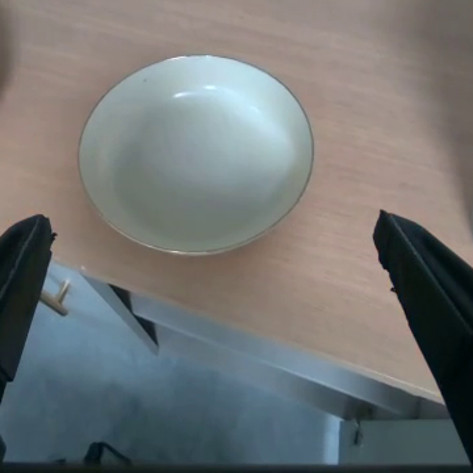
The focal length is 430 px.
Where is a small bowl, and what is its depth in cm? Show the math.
Pixel: (196, 151)
Endpoints: (79, 155), (312, 155)
Span in the image = 312 - 79 = 233 px
Real span: about 14.8 cm
Distance from the camera = focal length * real span / span in the image = 430 * 14.8 / 233 = 27.3 cm
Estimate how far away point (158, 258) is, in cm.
27.8
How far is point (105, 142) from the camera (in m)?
0.287
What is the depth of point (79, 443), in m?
0.969
